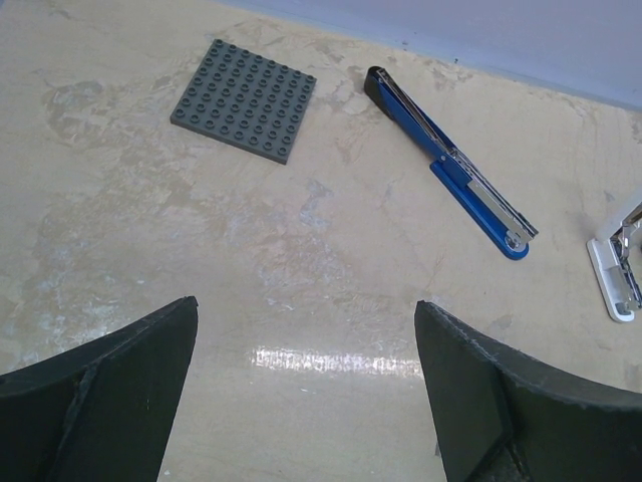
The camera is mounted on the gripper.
Tell me whether the grey studded plate located at (246, 100) is left or right of the end effector.
[A] left
[B] right
Answer: A
I need the approach-axis distance from the fingertips to the grey studded plate located at (246, 100).
[A] 109 mm
[B] 189 mm
[C] 326 mm
Answer: C
